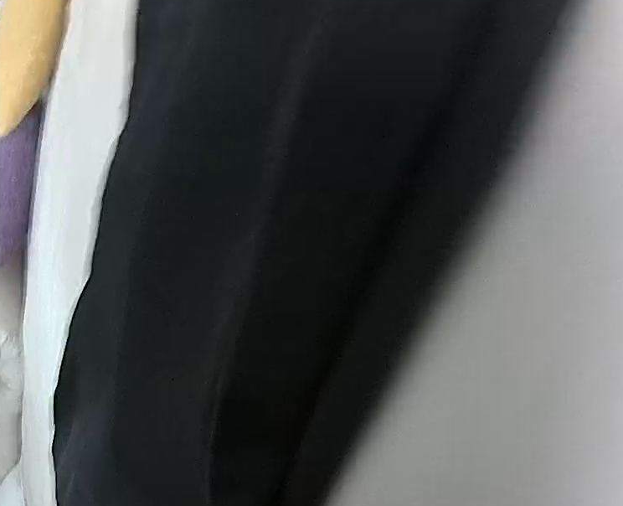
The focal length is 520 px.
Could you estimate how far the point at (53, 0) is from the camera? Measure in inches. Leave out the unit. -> 33.3
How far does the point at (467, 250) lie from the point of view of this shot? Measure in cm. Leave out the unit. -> 7.7
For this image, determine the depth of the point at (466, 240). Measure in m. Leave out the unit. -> 0.077
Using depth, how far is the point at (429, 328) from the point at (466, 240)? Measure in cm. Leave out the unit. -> 1.5
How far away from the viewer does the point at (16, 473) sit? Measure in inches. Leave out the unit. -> 53.2
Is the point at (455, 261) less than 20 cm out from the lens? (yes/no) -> yes
